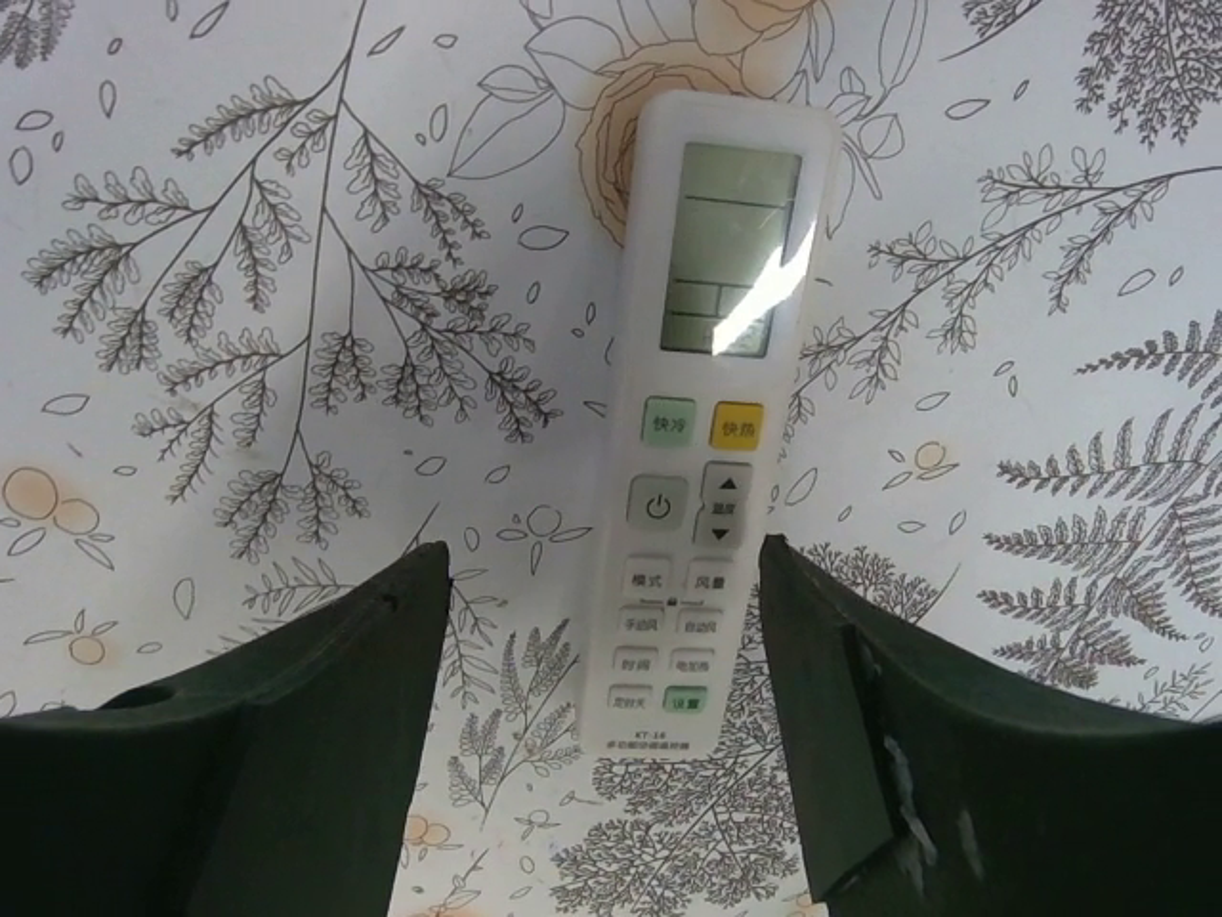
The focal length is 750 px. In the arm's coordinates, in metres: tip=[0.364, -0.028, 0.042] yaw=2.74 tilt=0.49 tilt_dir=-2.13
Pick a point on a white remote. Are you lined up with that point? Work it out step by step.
White remote: pixel (732, 172)
Spot straight below the gripper: (600, 532)
Offset right in the picture: about 0.024 m
Offset up in the picture: about 0.072 m
Picture right, in the arm's axes = (cos(yaw), sin(yaw)) = (cos(2.74), sin(2.74)) = (-0.920, 0.391)
Picture up, in the arm's axes = (-sin(yaw), cos(yaw)) = (-0.391, -0.920)
Move = offset right * picture right + offset up * picture up = 0.024 * (-0.920, 0.391) + 0.072 * (-0.391, -0.920) = (-0.050, -0.057) m
Target = tip + move = (0.364, -0.028) + (-0.050, -0.057) = (0.314, -0.085) m
Distance to move = sqrt((-0.050)^2 + (-0.057)^2) = 0.076 m
Lined up (within 0.02 m)? 0.076 >= 0.02, so no
